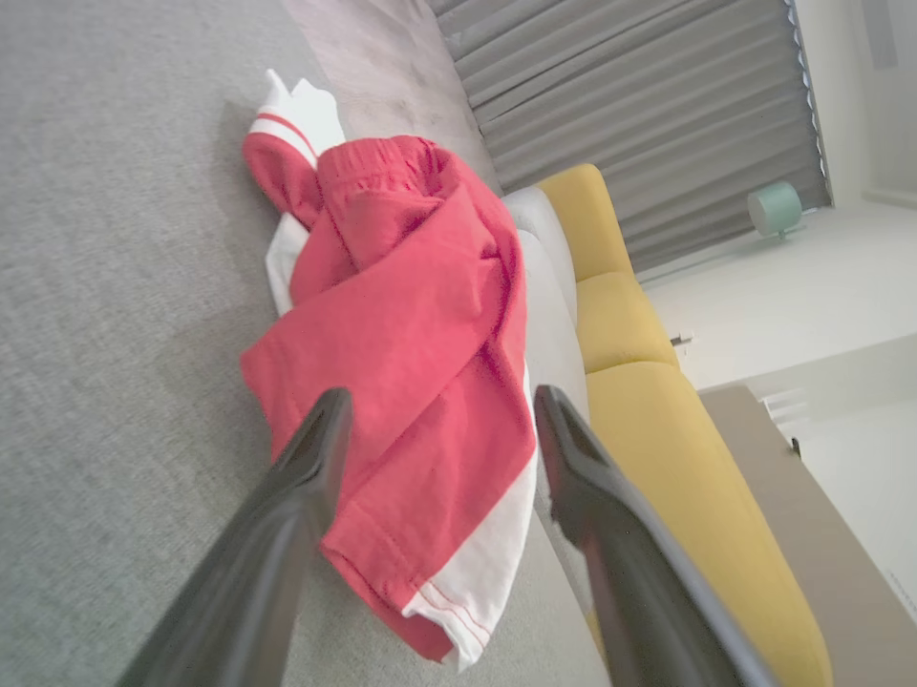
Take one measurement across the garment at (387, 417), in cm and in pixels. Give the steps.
Real size ≈ 19.8 cm
Edge pixels: (384, 620), (393, 138)
Size in the image = √((393 - 384)² + (620 - 138)²) = 482 px
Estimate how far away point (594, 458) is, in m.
0.083
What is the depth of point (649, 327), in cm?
187.1
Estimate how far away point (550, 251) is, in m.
1.807
